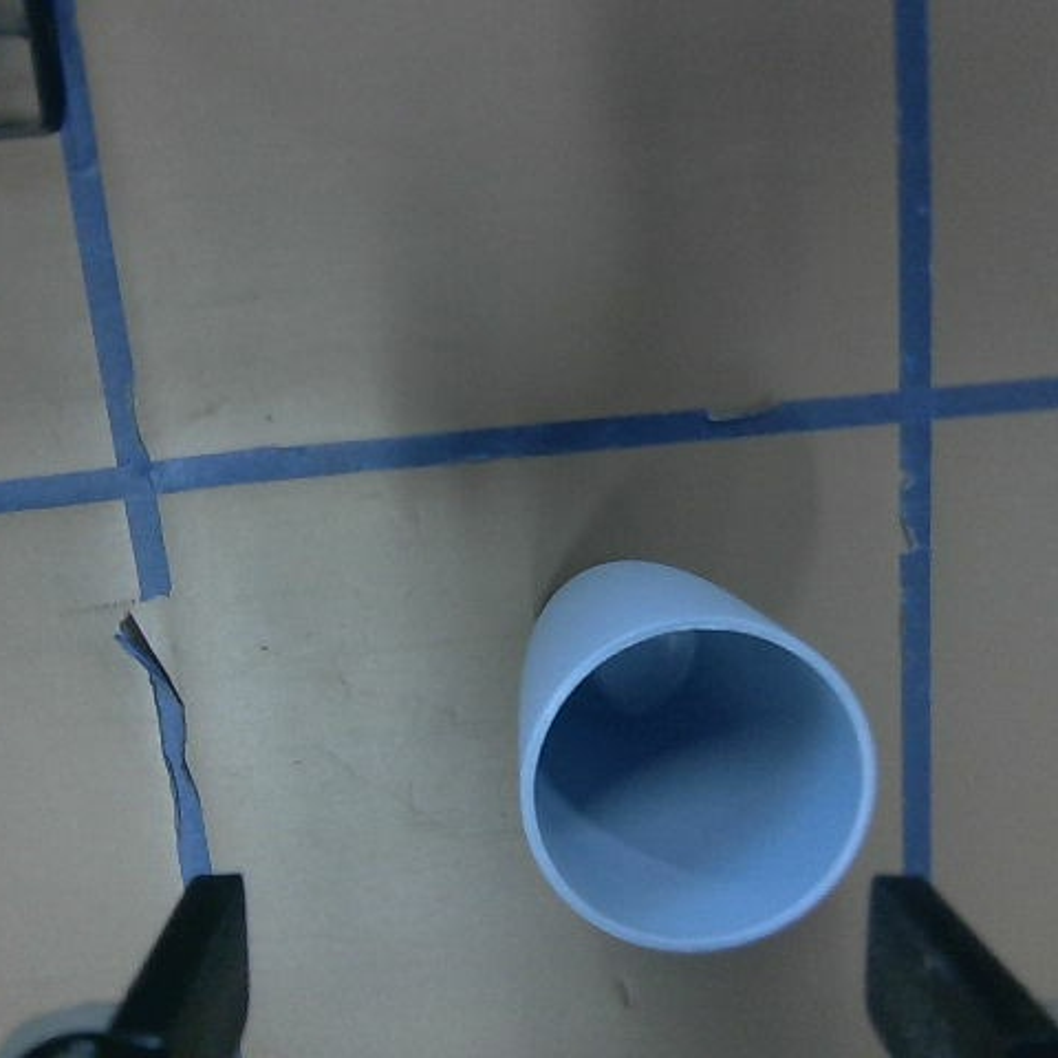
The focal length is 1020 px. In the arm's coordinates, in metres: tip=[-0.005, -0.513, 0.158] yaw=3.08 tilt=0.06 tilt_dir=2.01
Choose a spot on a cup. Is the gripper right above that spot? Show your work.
Cup: pixel (697, 759)
Where the gripper would land: (521, 747)
Gap right in the image ≈ 0.056 m
Gap up in the image ≈ -0.032 m
Image right, in the arm's axes = (cos(yaw), sin(yaw)) = (cos(3.08), sin(3.08)) = (-0.998, 0.062)
Image up, in the arm's axes = (-sin(yaw), cos(yaw)) = (-0.062, -0.998)
Move = gap right × image right + gap up × image up = 0.056 × (-0.998, 0.062) + (-0.032) × (-0.062, -0.998) = (-0.054, 0.035) m
Target = tip + move = (-0.005, -0.513) + (-0.054, 0.035) = (-0.059, -0.478) m
Distance to move = √((-0.054)² + 0.035²) = 0.064 m
Lined up (within 0.02 m)? 0.064 ≥ 0.02, so no
